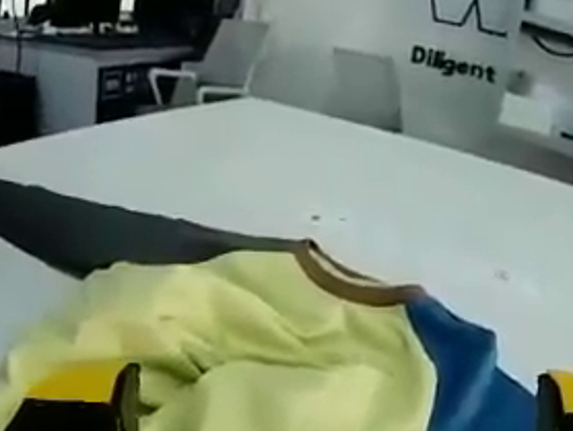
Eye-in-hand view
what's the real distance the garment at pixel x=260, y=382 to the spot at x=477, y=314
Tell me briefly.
The distance is about 24.6 cm.
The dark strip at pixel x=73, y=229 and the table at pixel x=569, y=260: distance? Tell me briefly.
approx 61.0 cm
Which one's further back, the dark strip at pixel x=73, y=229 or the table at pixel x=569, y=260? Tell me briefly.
The table, I'd say.
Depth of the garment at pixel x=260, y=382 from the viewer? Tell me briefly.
The camera is 22.8 cm from the garment at pixel x=260, y=382.
